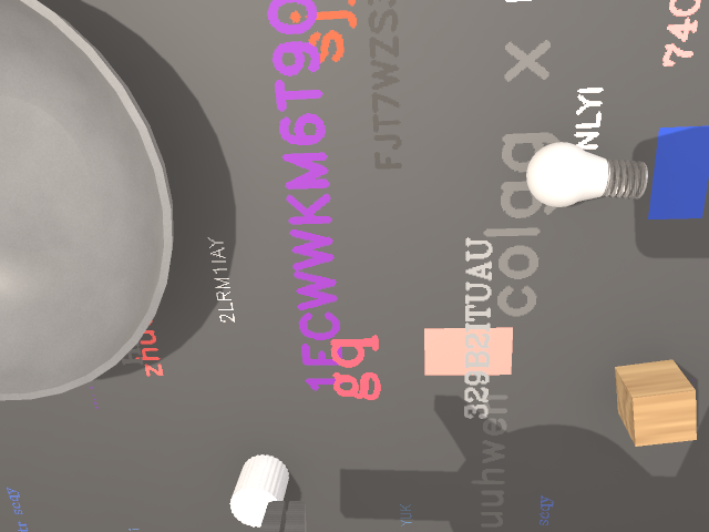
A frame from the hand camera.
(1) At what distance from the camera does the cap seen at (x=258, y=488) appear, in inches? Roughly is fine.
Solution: approx. 11 in
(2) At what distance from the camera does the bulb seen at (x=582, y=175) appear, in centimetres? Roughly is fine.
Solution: approx. 22 cm
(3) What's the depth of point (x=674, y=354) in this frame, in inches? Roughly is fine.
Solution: approx. 10 in
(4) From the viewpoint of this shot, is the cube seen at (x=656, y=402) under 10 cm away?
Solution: no
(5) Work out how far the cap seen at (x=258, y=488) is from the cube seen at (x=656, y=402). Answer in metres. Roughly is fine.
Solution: approx. 0.17 m
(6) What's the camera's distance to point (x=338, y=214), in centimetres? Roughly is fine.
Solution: approx. 26 cm
